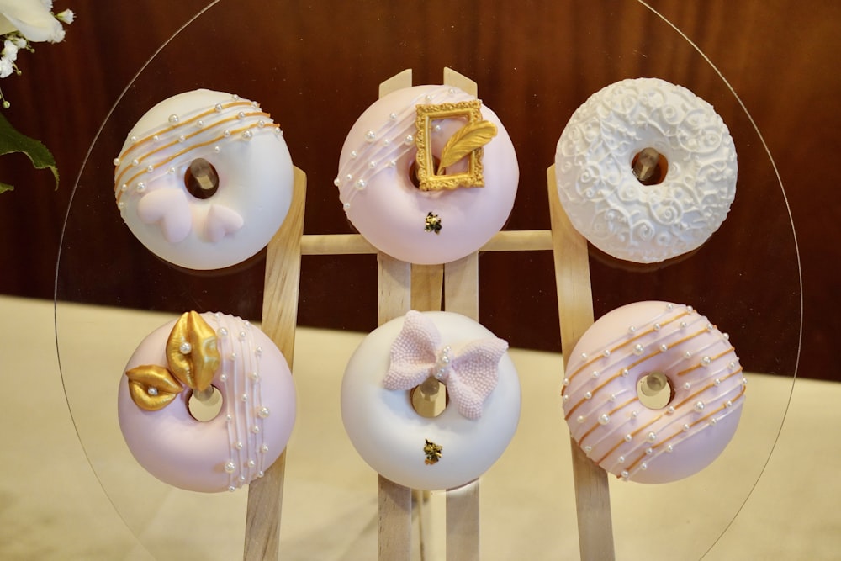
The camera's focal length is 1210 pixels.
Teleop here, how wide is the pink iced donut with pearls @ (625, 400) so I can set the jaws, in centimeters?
around 8 cm

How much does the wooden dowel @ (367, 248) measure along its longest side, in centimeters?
around 12 cm

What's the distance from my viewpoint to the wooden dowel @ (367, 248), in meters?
around 0.57 m

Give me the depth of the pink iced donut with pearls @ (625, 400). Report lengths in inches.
around 21 in

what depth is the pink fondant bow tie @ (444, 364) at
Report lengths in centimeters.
around 51 cm

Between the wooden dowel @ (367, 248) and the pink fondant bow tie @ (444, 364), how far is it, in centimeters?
around 9 cm

